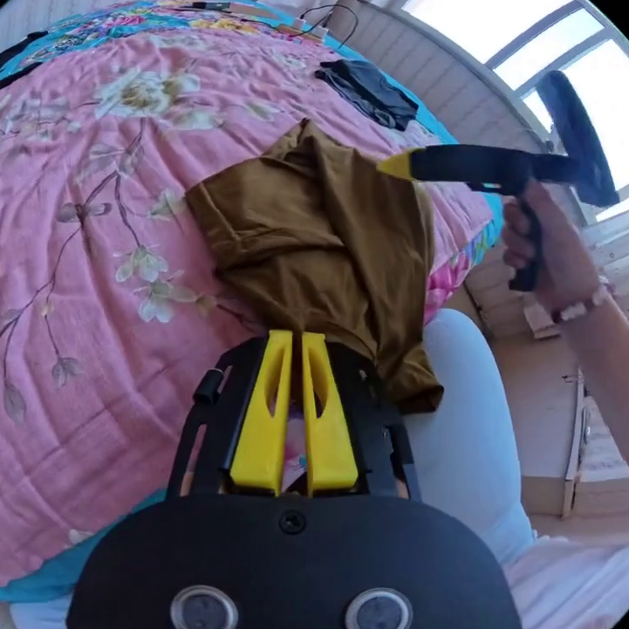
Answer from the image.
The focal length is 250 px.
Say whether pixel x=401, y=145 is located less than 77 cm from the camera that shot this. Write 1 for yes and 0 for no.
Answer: 1
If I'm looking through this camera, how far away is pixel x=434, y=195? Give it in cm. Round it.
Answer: 42 cm.
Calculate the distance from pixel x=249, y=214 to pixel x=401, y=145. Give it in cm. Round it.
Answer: 44 cm.
